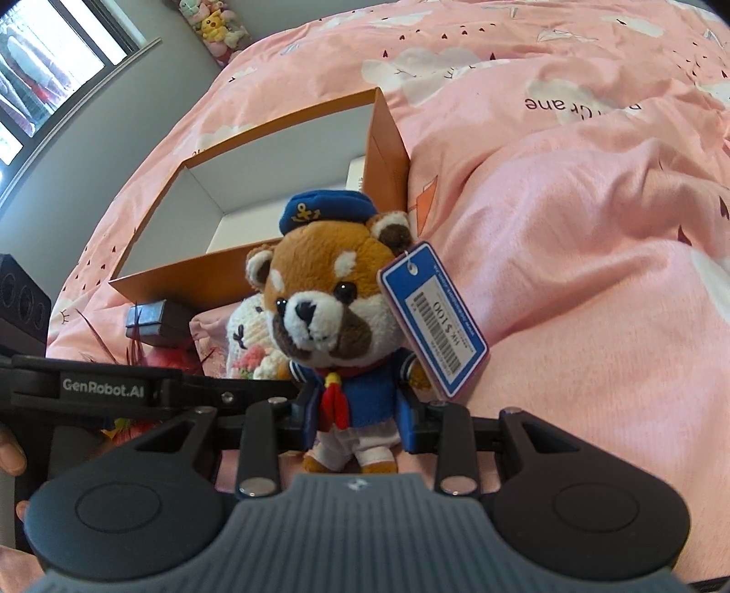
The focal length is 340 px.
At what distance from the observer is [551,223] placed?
0.144m

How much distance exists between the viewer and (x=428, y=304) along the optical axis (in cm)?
10.9

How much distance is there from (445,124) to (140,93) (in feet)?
5.337

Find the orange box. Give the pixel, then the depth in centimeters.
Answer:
(386,151), 27.9 centimeters

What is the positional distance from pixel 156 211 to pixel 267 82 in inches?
12.22

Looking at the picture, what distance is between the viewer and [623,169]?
0.432 feet

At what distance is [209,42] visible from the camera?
133.6 cm

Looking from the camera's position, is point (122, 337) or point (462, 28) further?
point (462, 28)

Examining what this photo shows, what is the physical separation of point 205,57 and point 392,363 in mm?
2087

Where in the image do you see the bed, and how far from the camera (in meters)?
(570, 274), 0.134 meters

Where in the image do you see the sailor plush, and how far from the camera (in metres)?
(338,319), 0.098 metres

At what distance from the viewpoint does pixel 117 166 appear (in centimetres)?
113.8

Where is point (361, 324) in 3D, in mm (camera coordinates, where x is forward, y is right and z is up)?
(100, 0, -8)

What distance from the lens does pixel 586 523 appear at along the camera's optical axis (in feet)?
0.126

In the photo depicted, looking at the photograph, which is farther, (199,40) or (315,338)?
(199,40)

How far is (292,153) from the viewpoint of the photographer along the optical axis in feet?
1.277

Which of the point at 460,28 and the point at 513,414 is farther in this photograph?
the point at 460,28

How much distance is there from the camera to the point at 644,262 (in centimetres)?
11.9

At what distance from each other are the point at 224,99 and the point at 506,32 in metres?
0.528

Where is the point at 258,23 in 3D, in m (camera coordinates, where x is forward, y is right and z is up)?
(1.333, -0.567, 1.504)
